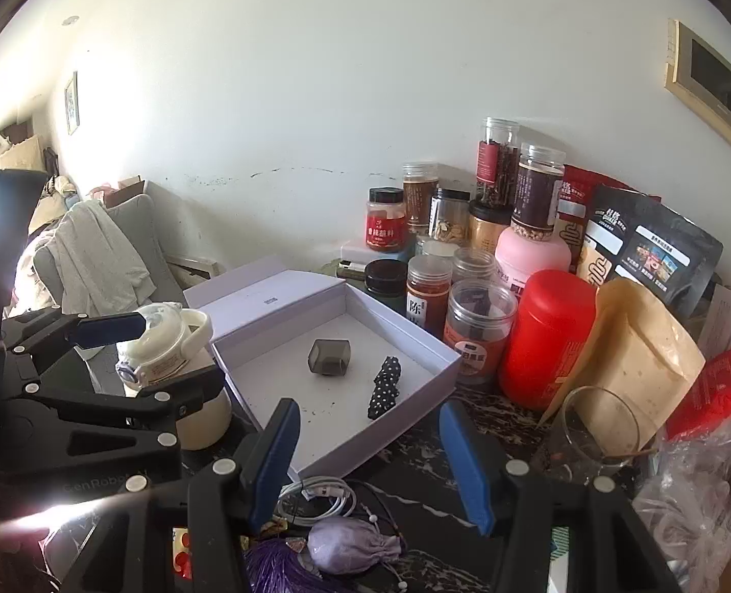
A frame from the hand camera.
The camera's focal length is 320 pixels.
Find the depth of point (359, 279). Around 59.2 centimetres.
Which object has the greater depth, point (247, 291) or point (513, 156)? Point (247, 291) is further.
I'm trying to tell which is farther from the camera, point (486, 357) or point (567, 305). Point (486, 357) is the farther one.
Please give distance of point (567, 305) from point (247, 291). About 51.8 centimetres.
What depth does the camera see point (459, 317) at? Maybe 34.5 centimetres.
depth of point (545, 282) Point (545, 282) sits about 30.2 centimetres away.
